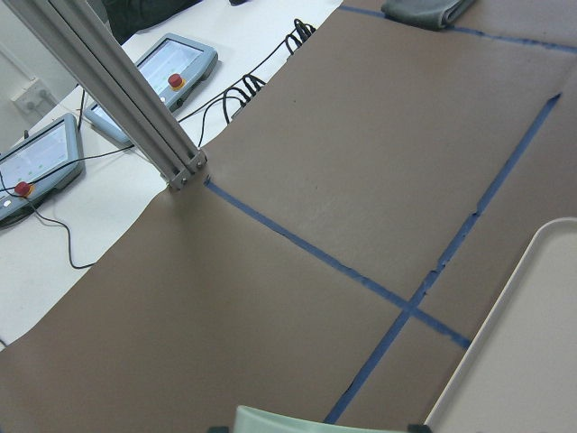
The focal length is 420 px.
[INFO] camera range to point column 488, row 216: 44.8 centimetres.
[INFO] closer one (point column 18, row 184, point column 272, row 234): Point column 272, row 234.
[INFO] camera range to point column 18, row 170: 95.2 centimetres.
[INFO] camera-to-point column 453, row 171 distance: 49.1 centimetres.
